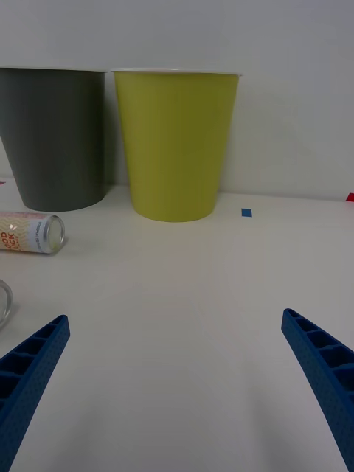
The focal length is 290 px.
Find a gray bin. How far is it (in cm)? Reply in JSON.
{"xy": [55, 140], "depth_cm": 45.7}
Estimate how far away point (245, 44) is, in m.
0.505
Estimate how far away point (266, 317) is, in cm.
30.3
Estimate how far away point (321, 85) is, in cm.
52.2
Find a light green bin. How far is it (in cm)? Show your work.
Position in the image: (175, 147)
Edge pixels: (172, 222), (176, 72)
Span in the image = √((176 − 172)² + (222 − 72)²) = 150 px
Actual span ≈ 22.7 cm
Depth = focal length × actual span ÷ span in the image = 290 × 22.7 ÷ 150 = 43.9 cm
